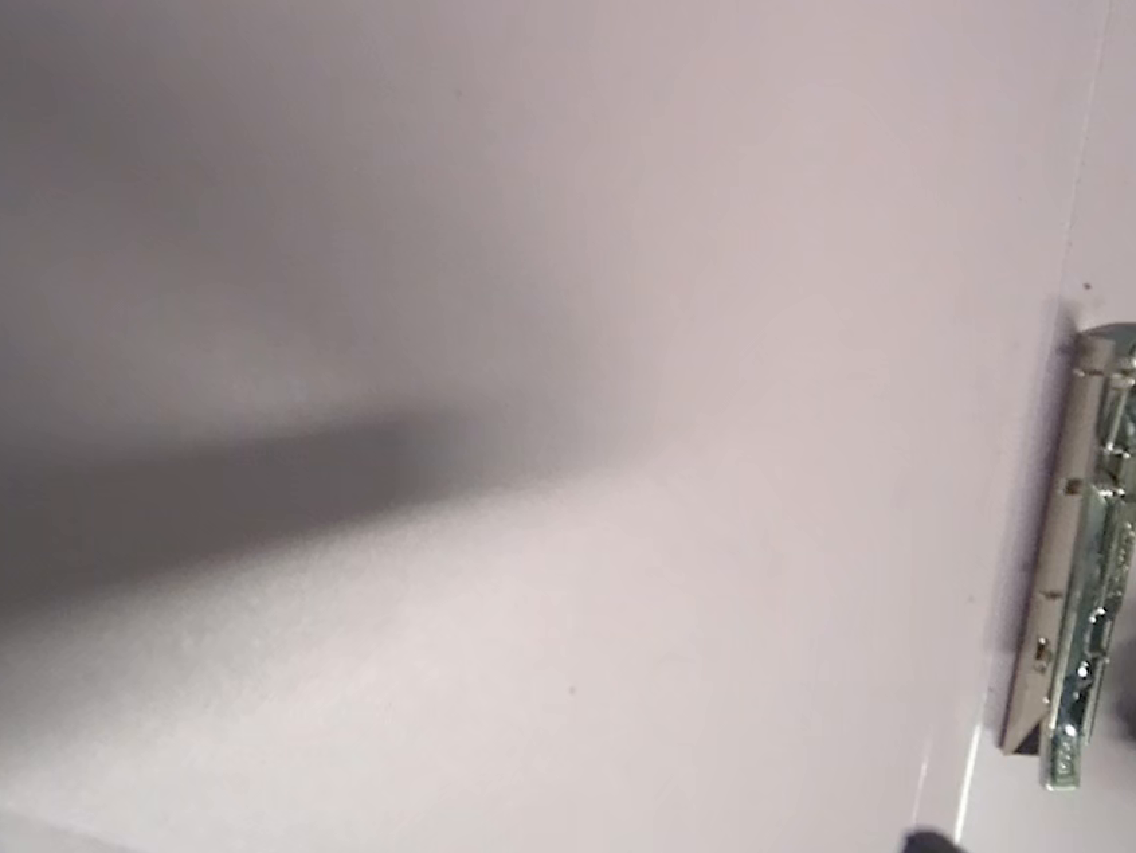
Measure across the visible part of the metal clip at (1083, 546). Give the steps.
True size ≈ 9.6 cm
Edges: (1039, 756), (1130, 324)
Apparent size = sqrt((1130 - 1039)^2 + (756 - 324)^2) = 441 px
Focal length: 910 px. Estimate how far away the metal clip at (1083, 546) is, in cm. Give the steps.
Depth = focal length * true size / apparent size = 910 * 9.6 / 441 = 19.8 cm
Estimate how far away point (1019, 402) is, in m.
0.190
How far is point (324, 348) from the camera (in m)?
0.107
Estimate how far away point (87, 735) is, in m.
0.101
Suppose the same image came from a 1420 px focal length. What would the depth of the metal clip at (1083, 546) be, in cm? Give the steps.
Depth = focal length * true size / apparent size = 1420 * 9.6 / 441 = 30.9 cm
